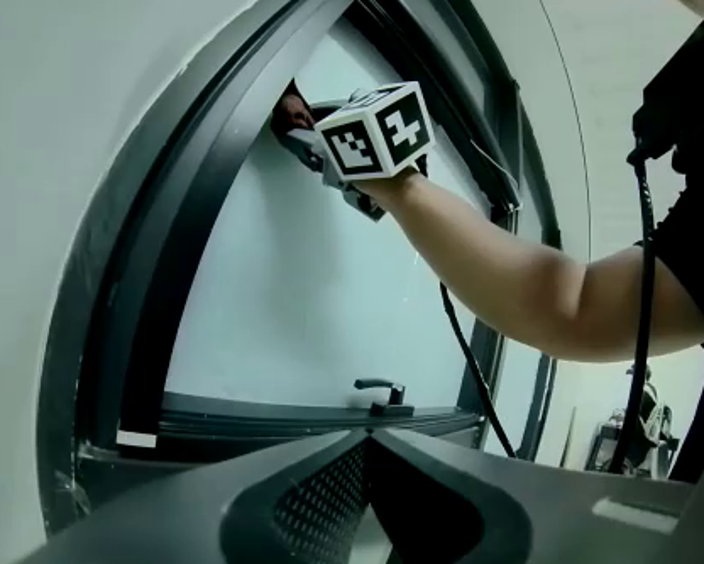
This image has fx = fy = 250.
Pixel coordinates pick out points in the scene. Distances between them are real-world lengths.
1. dist the spot at pixel (405,336) to the spot at pixel (280,251)? Tell me briefly.
It's about 12.8 inches.
2. dist the spot at pixel (330,351) to the spot at pixel (434,85)? Tell me briefly.
It's about 24.8 inches.
3. dist the spot at pixel (564,425) to the spot at pixel (539,153)? Tell me briefly.
It's about 114.3 inches.
4. does the camera sit more than 13 inches from the spot at pixel (405,336)
yes
5. How do the spot at pixel (564,425) and the spot at pixel (539,153) compare, which is closer to the camera? Tell me briefly.
Going with the spot at pixel (539,153).
